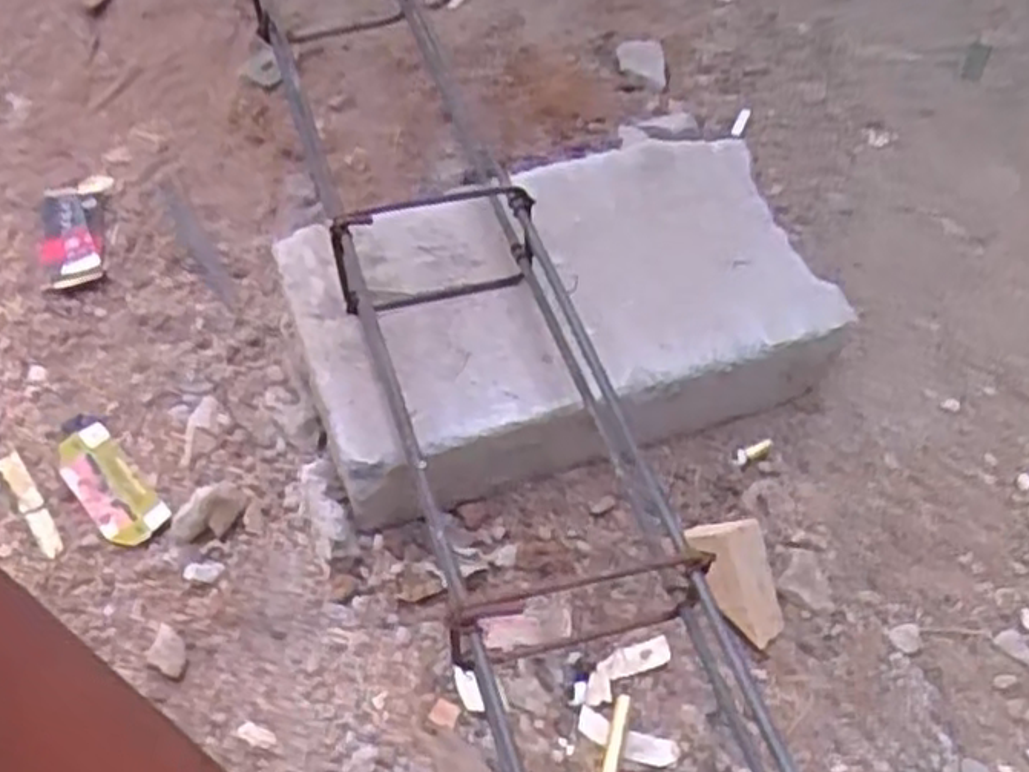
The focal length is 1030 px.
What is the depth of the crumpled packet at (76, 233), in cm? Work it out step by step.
Edge pixels: (71, 187), (71, 290)
Real span ≈ 8.0 cm
Apparent span = 290 − 187 = 103 px
Distance from the camera = focal length × real span / apparent span = 1030 × 8.0 / 103 = 80.0 cm
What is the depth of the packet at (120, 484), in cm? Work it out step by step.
Edge pixels: (67, 433), (150, 539)
Real span ≈ 8.7 cm
Apparent span = √((150 − 67)² + (539 − 433)²) = 135 px
Distance from the camera = focal length × real span / apparent span = 1030 × 8.7 / 135 = 66.4 cm
